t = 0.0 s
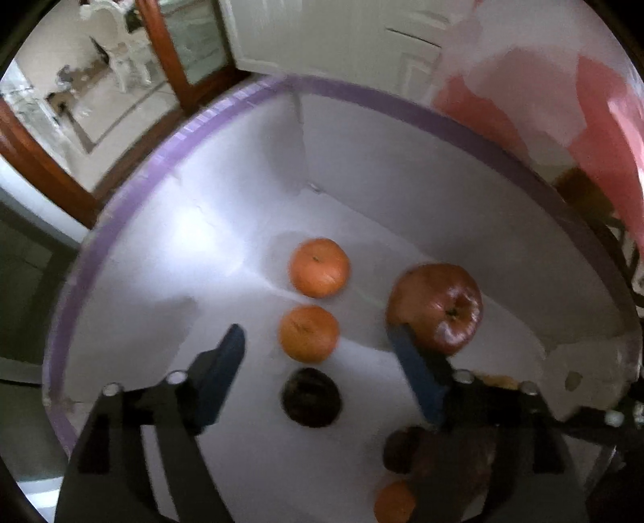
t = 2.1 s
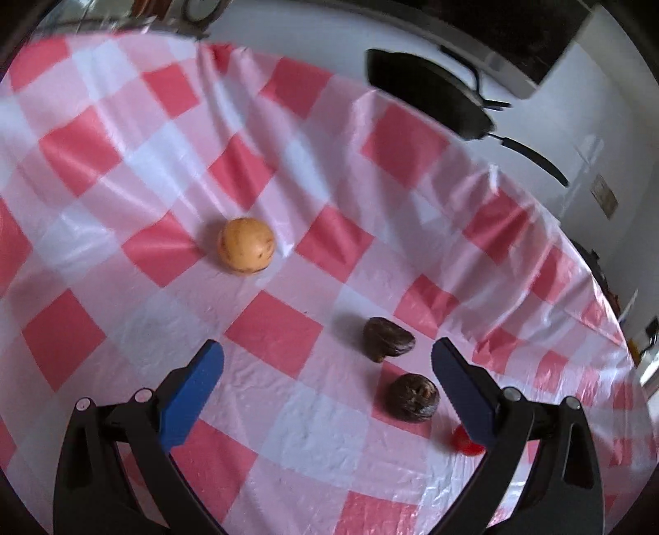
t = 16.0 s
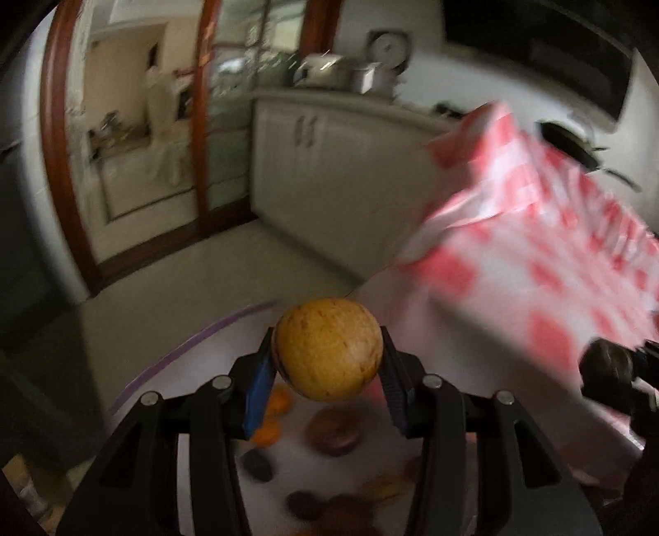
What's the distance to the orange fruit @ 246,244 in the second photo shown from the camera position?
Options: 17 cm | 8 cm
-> 17 cm
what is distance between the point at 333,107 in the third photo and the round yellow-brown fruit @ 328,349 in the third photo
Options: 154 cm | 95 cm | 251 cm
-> 95 cm
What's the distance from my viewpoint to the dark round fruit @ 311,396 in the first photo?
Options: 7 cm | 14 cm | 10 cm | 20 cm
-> 14 cm
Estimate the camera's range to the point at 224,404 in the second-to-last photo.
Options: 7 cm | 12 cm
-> 12 cm
